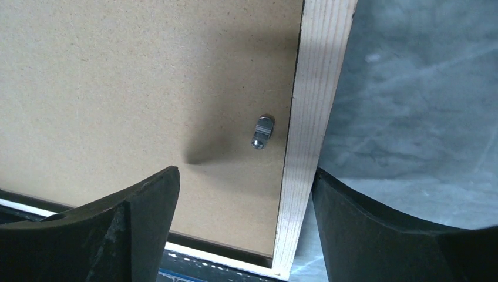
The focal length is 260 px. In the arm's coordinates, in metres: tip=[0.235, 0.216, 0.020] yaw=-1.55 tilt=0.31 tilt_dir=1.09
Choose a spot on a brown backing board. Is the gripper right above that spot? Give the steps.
Brown backing board: at (142, 82)
Spot straight below the gripper: (248, 161)
Gap right in the picture ≈ -0.058 m
Gap up in the picture ≈ 0.046 m
Picture right, in the arm's axes = (cos(yaw), sin(yaw)) = (cos(-1.55), sin(-1.55)) = (0.021, -1.000)
Picture up, in the arm's axes = (-sin(yaw), cos(yaw)) = (1.000, 0.021)
Move = gap right * picture right + gap up * picture up = -0.058 * (0.021, -1.000) + 0.046 * (1.000, 0.021) = (0.045, 0.059) m
New position = tip + move = (0.235, 0.216) + (0.045, 0.059) = (0.280, 0.275) m
Distance to move = sqrt(0.045^2 + 0.059^2) = 0.074 m
Lined up (within 0.02 m)? 0.074 >= 0.02, so no
